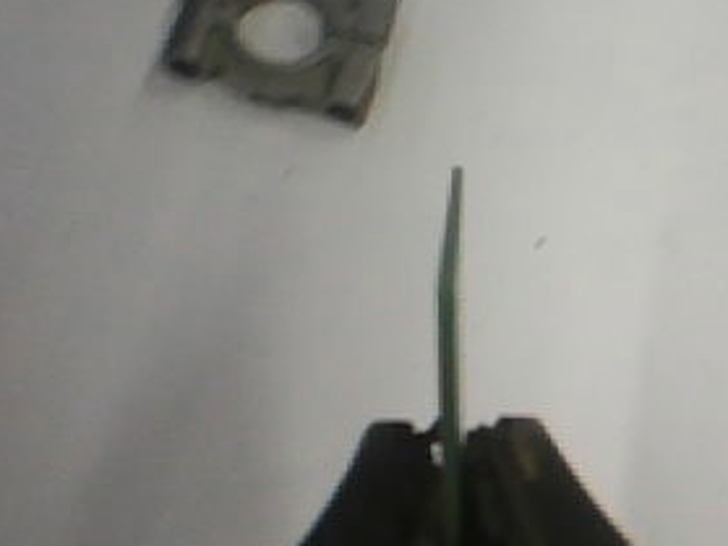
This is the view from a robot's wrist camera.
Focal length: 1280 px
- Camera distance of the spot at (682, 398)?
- Roughly 30.3 cm
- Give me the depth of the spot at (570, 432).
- Roughly 29.9 cm
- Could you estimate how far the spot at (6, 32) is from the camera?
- Roughly 33.1 cm
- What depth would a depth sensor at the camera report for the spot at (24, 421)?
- Roughly 29.3 cm
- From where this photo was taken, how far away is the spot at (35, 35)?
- Roughly 33.1 cm
